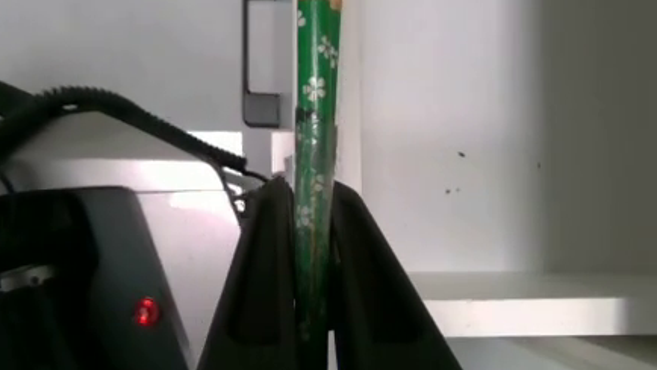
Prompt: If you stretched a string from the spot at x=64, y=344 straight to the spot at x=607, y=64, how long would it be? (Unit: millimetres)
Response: Somewhere around 569 millimeters.

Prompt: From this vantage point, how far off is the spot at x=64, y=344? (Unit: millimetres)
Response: That's 496 millimeters.

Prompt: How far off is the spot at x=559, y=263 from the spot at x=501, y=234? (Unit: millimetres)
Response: That's roughly 47 millimeters.

